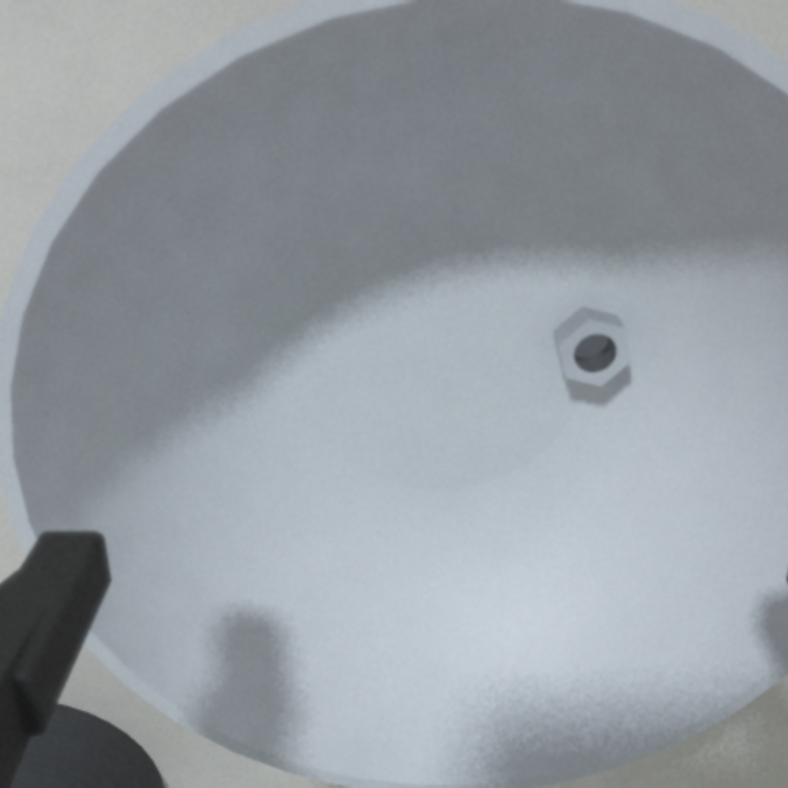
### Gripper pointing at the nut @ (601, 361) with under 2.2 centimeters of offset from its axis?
no

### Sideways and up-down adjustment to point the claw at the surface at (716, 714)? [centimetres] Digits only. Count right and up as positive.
[+5.4, -5.2]

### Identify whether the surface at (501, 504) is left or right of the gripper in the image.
right

